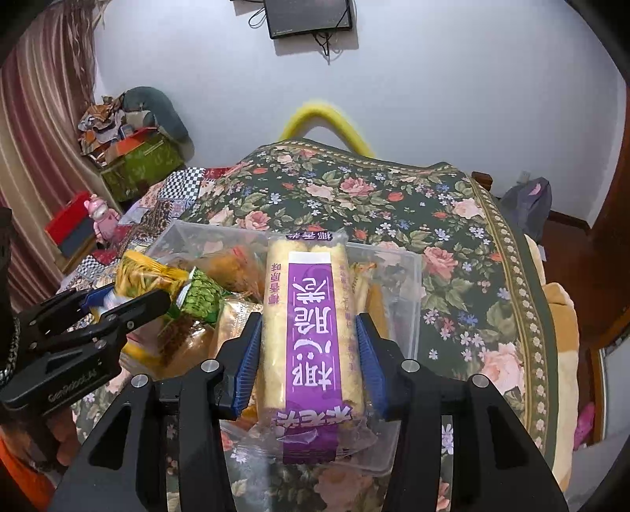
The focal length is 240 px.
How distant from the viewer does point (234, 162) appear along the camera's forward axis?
1455mm

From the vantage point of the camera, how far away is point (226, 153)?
1.408 metres

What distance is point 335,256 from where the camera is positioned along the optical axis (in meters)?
0.129

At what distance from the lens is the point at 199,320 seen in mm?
148

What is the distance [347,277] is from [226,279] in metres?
0.102

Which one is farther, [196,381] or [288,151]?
[288,151]

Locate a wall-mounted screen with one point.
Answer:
(309,15)

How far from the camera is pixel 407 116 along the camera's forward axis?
100.5 centimetres

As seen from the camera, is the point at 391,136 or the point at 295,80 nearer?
the point at 295,80

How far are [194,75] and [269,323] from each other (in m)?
1.594

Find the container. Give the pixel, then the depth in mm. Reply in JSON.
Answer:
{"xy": [409, 275], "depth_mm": 171}

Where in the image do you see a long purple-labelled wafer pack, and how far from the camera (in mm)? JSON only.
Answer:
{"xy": [310, 315], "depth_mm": 107}

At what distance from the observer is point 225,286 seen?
182 mm

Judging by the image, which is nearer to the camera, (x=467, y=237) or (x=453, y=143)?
(x=467, y=237)

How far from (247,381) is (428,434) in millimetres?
64

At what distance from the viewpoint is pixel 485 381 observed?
0.198 ft

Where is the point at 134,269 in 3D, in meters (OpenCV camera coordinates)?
(-0.132, 0.006, 0.152)

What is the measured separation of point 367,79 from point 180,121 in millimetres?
1144

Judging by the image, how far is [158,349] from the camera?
0.153 meters

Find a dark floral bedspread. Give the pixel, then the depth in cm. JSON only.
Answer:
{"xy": [393, 196], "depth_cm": 40.5}

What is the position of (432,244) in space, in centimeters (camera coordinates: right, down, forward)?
(17.4, -2.3, 30.8)
